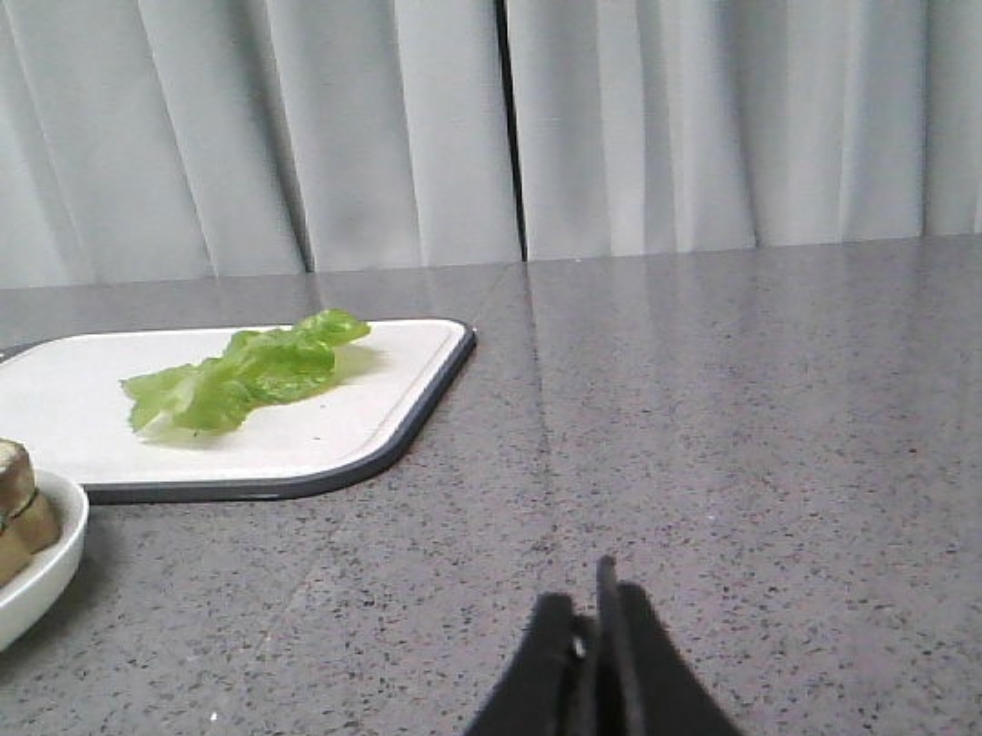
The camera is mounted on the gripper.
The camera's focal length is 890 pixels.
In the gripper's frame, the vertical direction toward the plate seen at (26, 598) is down.
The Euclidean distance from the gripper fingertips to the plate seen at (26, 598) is 25.1 cm.
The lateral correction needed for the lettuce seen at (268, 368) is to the left.
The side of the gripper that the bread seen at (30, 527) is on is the left.
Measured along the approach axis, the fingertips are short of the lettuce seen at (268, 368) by 36.9 cm.
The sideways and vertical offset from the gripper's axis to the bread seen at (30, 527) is 21.2 cm left and 9.0 cm down.
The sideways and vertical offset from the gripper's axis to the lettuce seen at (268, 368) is 17.4 cm left and 7.7 cm down.
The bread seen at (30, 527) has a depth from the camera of 34.3 cm.
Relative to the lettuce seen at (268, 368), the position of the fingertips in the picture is lower.
